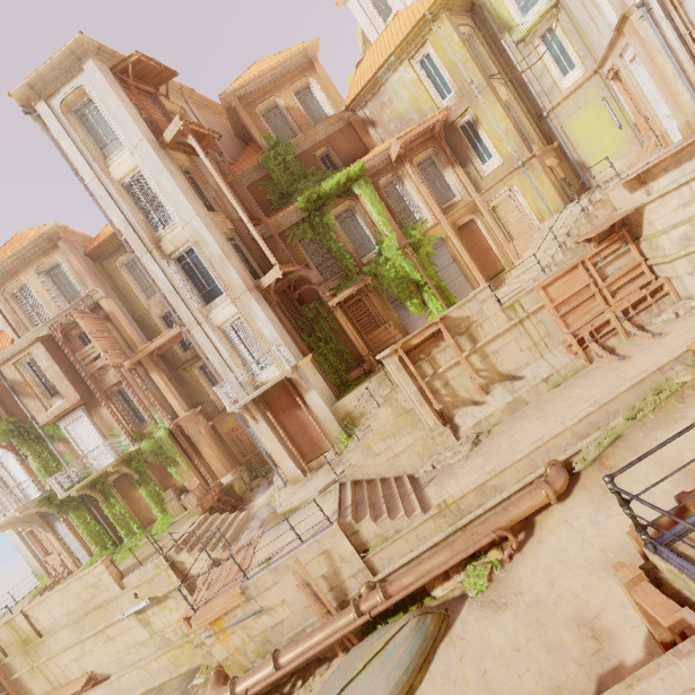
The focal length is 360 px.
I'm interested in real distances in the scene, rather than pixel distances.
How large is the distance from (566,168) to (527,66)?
217 inches

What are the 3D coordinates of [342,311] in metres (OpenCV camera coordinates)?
(-0.22, -1.84, 18.58)

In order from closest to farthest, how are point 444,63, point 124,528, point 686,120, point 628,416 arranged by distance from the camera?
point 628,416 < point 686,120 < point 444,63 < point 124,528

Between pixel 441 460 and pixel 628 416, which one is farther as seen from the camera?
pixel 441 460

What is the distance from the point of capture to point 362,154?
21132 millimetres

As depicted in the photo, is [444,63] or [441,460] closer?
[441,460]

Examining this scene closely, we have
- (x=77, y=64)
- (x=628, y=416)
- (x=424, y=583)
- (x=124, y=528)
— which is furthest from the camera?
(x=124, y=528)

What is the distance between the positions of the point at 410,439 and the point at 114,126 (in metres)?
18.2

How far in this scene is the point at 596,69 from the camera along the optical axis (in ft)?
54.7

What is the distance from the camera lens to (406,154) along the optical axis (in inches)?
716

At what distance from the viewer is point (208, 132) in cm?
1721

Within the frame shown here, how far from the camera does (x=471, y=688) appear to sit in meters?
7.65

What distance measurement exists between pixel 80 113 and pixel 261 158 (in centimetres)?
799

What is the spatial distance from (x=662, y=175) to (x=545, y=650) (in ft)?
46.8

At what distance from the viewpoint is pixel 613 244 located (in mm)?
13544

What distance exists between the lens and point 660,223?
1250 cm

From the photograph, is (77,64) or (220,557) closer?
(220,557)

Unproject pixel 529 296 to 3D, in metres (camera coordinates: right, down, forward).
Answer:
(6.94, -1.92, 13.74)

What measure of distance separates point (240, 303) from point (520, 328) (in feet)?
38.3

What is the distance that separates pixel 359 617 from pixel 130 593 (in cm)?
1089

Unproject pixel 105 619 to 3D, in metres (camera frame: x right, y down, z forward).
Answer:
(-10.31, 11.64, 15.35)

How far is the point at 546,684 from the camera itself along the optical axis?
269 inches

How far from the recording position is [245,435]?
71.8ft
